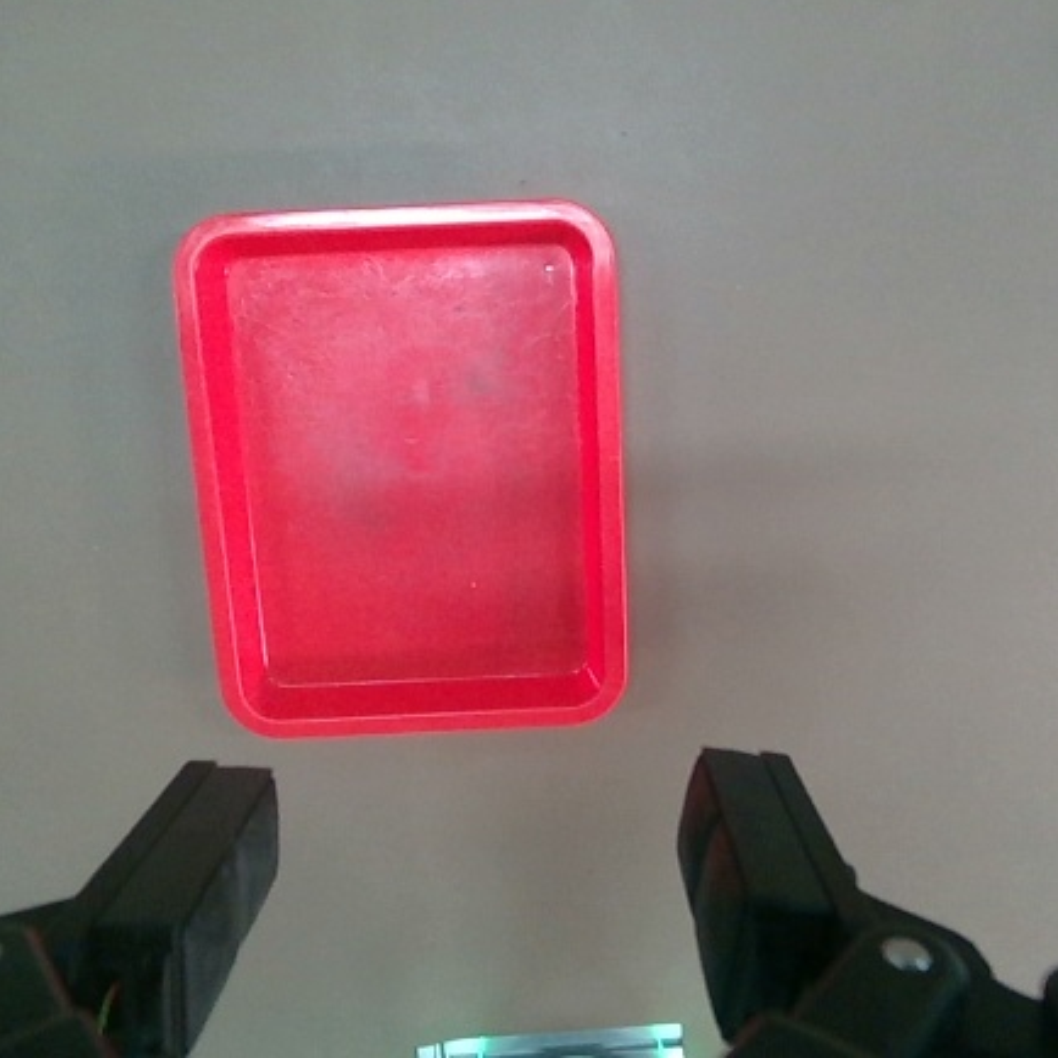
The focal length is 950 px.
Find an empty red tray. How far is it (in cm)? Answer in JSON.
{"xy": [401, 218], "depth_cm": 55.9}
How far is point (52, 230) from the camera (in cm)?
58.3
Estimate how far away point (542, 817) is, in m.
0.664
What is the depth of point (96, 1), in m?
0.558
